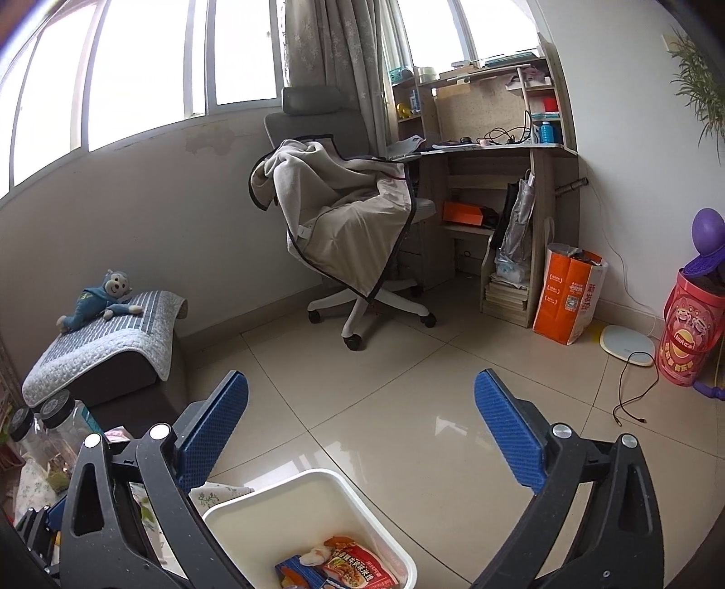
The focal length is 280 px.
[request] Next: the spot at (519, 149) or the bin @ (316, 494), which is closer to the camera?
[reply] The bin @ (316, 494).
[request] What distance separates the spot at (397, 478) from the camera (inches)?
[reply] 21.4 inches.
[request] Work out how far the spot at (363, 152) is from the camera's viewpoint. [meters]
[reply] 1.229 meters.
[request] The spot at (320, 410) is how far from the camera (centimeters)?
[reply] 77.6 centimeters.
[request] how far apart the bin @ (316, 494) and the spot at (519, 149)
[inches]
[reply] 43.1 inches.
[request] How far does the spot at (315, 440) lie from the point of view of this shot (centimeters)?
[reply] 67.4 centimeters.
